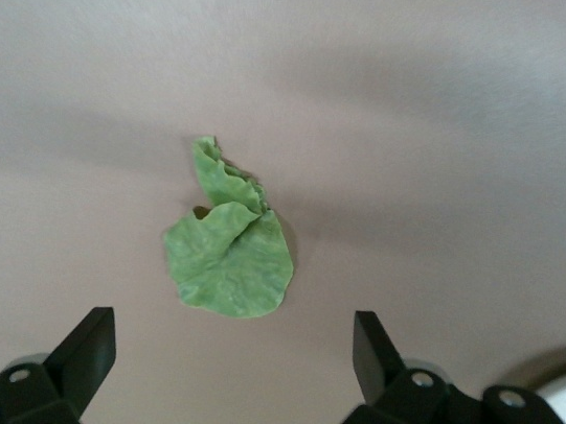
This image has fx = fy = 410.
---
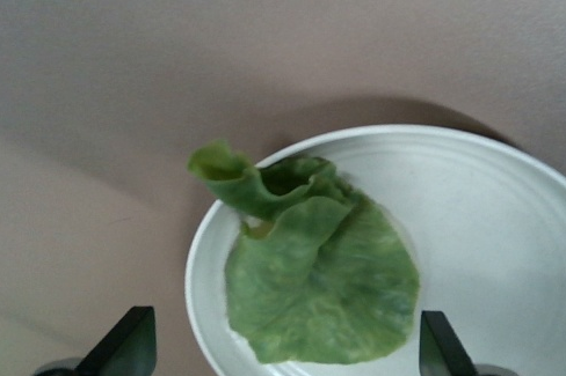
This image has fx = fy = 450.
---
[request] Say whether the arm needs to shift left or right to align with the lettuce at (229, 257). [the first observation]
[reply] Left
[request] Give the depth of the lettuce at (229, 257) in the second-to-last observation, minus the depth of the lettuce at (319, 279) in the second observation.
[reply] 96 mm
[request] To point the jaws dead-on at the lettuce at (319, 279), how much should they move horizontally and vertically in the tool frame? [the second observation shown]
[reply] Right: 12 mm, up: 2 mm
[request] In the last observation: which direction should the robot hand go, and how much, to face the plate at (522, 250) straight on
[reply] Right: 102 mm, up: 20 mm
